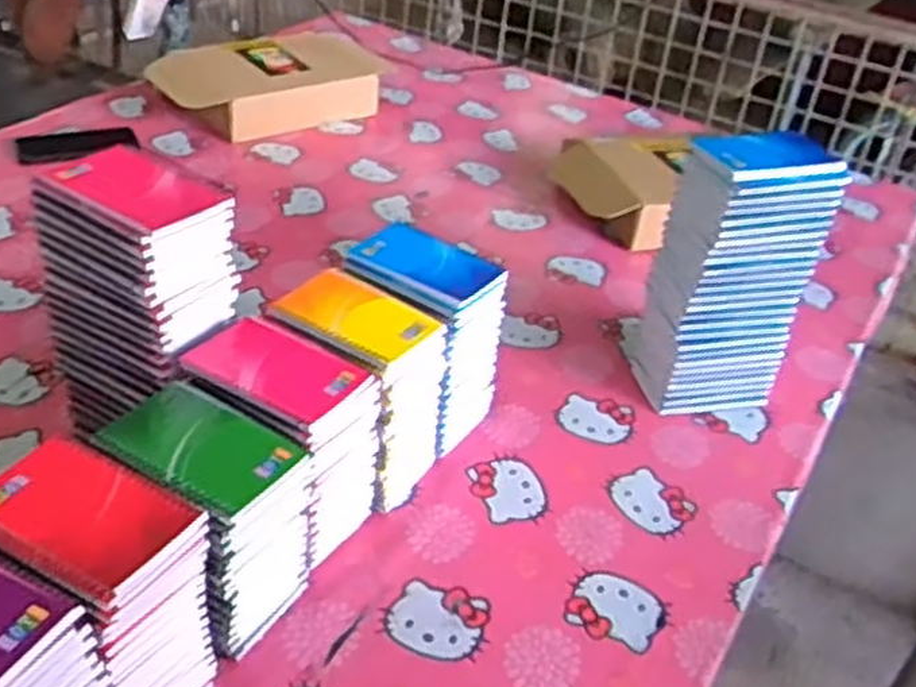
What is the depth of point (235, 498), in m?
0.683
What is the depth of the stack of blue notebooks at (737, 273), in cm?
105.3
